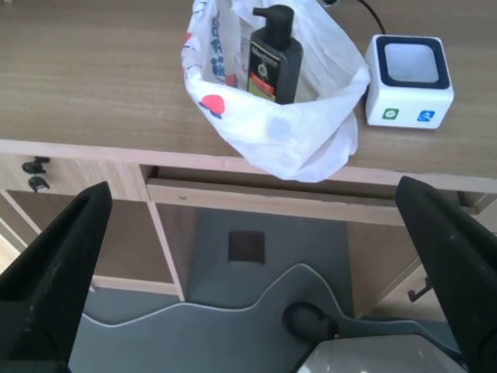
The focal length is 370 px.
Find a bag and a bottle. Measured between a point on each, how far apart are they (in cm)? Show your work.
Bag: pixel (293, 139), depth ~ 39.4 cm
Bottle: pixel (276, 48), depth ~ 42.5 cm
Offset in the image plane ~ 11.3 cm
Depth offset = 42.5 - 39.4 = 3.1 cm
Straight-line distance = sqrt(offset in the image plane**2 + depth offset**2) = sqrt(11.3**2 + 3.1**2) = 11.7 cm
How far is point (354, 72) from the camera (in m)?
0.483
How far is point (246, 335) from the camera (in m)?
1.023
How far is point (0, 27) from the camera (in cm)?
61.9
